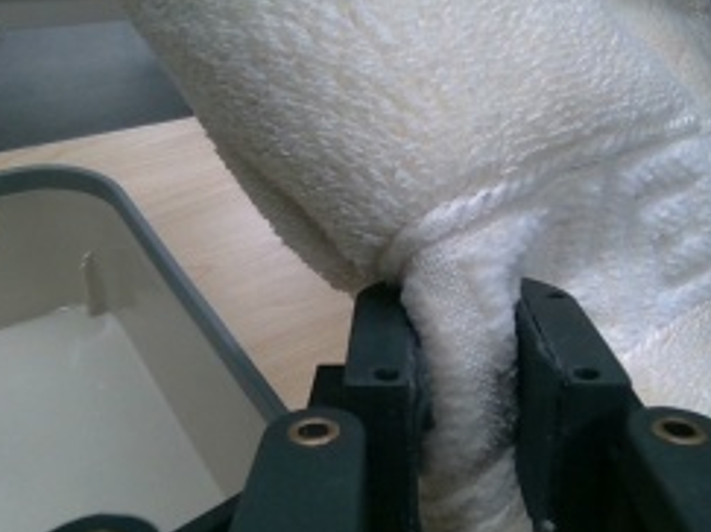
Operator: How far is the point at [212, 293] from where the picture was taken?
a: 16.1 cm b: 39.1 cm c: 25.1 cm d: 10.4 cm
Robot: b: 39.1 cm
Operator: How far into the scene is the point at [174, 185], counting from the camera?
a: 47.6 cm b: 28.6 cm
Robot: a: 47.6 cm
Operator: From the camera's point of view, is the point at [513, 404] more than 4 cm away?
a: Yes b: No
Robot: a: Yes
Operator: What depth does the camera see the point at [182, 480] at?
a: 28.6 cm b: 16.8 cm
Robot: a: 28.6 cm
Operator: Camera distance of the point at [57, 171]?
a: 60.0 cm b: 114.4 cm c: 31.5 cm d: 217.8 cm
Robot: c: 31.5 cm
